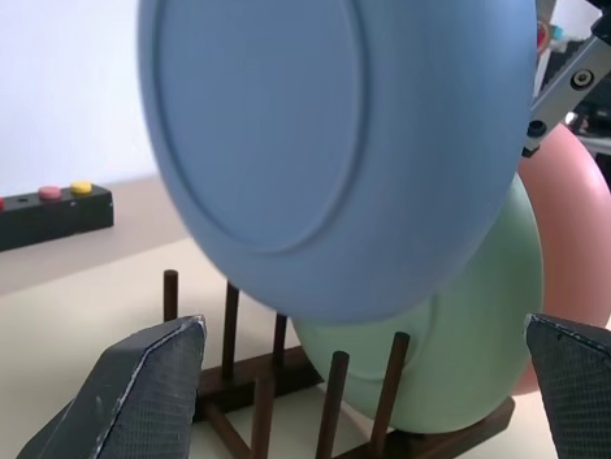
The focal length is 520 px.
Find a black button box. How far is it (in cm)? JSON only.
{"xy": [13, 216], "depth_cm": 49.7}
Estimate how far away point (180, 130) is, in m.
0.216
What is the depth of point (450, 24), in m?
0.146
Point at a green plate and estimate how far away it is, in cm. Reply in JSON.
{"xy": [455, 345], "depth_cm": 25.2}
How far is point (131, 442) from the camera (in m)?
0.068
